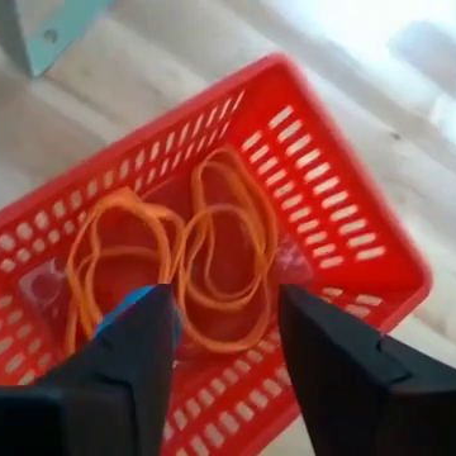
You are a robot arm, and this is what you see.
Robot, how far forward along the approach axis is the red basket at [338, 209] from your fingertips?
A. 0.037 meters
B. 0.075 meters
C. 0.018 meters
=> B
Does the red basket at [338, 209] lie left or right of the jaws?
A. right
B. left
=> A
